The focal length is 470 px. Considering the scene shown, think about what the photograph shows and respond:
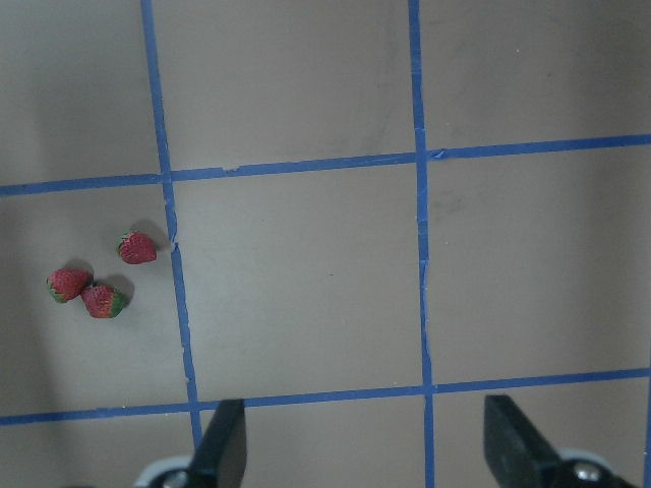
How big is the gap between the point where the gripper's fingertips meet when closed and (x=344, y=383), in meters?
0.341

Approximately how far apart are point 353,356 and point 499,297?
0.160 meters

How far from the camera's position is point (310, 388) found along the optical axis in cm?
49.1

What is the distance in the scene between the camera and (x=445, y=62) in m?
0.438

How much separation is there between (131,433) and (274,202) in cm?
28.7

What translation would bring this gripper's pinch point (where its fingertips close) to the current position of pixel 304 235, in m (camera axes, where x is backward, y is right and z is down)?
(-0.303, -0.034, -0.068)

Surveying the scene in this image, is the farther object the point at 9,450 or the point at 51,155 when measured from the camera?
the point at 9,450

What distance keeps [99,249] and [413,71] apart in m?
0.346

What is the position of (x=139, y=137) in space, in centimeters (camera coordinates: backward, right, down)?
(-44.5, -17.6, -10.1)

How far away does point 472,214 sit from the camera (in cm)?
46.2

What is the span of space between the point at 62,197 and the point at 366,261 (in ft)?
0.985

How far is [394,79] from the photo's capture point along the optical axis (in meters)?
0.440

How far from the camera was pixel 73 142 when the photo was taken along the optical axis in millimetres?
444

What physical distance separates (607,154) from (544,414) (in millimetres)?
274

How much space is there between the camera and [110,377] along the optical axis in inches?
19.09

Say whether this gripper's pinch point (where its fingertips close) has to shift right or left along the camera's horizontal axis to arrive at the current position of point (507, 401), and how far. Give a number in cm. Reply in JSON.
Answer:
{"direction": "right", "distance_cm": 4.3}

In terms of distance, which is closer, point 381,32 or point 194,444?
point 381,32

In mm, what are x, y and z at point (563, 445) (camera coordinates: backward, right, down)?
(-505, 253, 215)

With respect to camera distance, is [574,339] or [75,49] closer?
[75,49]

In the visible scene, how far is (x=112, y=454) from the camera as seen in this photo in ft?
1.639

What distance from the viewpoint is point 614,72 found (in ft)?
1.445

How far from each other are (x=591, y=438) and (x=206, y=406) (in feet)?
1.346

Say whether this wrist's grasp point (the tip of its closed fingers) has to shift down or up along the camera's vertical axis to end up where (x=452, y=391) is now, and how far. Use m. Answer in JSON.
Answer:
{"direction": "down", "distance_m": 0.095}

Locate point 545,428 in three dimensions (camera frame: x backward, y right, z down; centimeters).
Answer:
(-50.1, 23.3, 19.5)

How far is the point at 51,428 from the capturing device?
49.4cm
